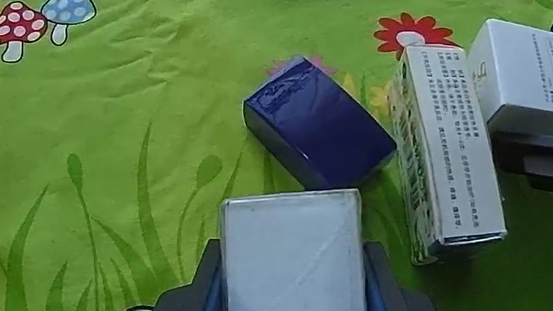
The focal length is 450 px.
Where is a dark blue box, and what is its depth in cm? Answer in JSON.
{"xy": [317, 127], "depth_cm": 15.0}
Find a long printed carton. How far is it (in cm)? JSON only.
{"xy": [445, 156], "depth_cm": 13.7}
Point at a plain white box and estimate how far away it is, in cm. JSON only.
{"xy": [292, 279], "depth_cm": 9.8}
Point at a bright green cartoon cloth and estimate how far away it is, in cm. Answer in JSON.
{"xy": [169, 38], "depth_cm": 19.5}
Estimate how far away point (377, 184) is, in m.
0.165
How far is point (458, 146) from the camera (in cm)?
13.8
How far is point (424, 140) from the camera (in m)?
0.139
